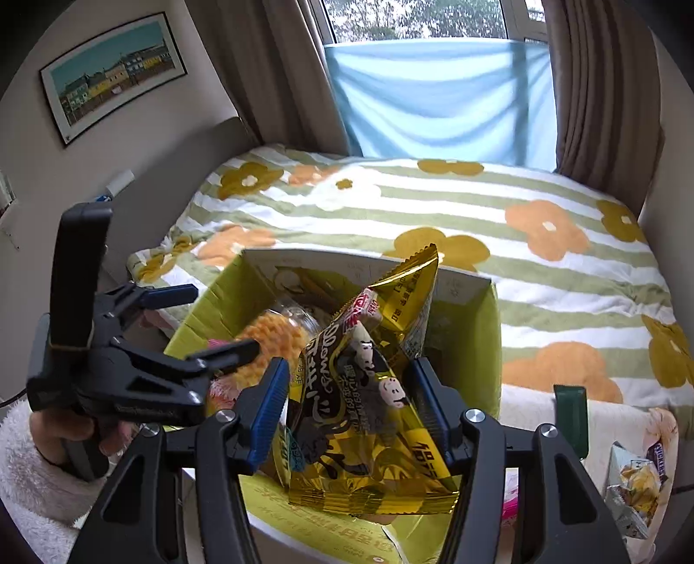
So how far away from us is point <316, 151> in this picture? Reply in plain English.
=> 128.5 centimeters from the camera.
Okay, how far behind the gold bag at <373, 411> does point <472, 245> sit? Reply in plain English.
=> Roughly 55.4 centimeters farther from the camera.
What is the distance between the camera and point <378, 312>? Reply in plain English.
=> Around 10.4 centimeters.
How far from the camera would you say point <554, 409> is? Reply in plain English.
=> Roughly 21.2 centimeters.
